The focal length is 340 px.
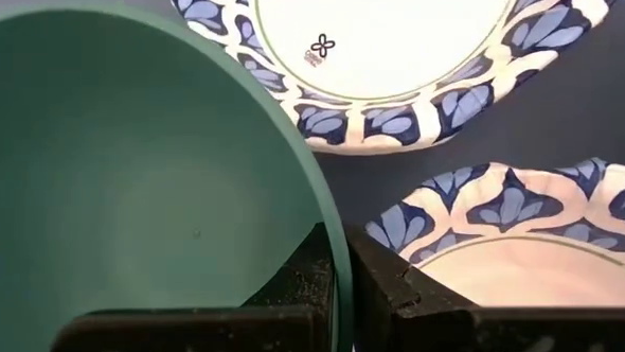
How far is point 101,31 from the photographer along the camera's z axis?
90mm

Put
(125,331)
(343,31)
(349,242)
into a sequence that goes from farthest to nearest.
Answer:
(343,31) > (349,242) > (125,331)

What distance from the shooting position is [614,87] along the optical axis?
15.3 cm

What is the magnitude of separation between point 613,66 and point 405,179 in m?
0.10

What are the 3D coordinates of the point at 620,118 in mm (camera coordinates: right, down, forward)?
(135, -25, 152)

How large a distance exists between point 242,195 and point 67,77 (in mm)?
67

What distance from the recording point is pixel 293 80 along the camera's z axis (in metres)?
0.18

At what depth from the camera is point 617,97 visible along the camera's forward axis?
0.15 meters

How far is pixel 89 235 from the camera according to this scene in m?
0.13

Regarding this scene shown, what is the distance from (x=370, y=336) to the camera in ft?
0.24

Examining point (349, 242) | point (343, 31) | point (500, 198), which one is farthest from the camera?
point (343, 31)

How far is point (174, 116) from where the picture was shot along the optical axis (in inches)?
4.60

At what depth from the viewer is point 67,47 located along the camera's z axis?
95mm

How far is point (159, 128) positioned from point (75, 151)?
3.4 cm

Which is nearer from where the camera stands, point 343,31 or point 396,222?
point 396,222

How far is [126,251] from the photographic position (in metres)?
0.14

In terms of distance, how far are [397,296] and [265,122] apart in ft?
0.21

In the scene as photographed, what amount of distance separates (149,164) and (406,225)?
0.329 ft

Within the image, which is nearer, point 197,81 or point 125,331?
point 125,331

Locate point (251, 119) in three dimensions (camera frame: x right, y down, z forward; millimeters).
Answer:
(-19, -18, 106)

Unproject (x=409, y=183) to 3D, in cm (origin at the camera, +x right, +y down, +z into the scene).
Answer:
(4.8, 0.4, 17.2)

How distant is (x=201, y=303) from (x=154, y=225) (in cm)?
3.6

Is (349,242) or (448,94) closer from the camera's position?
(349,242)
